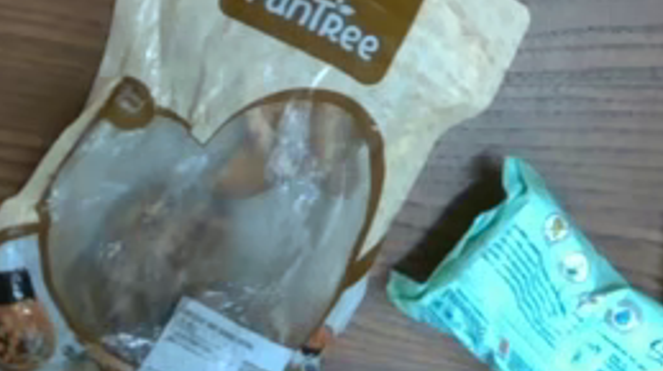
Find the distance between the spot at (556, 277) and the spot at (403, 175).
A: 0.015 metres
B: 0.070 metres
C: 0.042 metres
D: 0.025 metres

B

Estimate the camera's range to the spot at (556, 277).
A: 0.323 metres
B: 0.186 metres

A

Can you tell how far the spot at (1, 113) is from the camera?
A: 0.338 metres
B: 0.199 metres

A

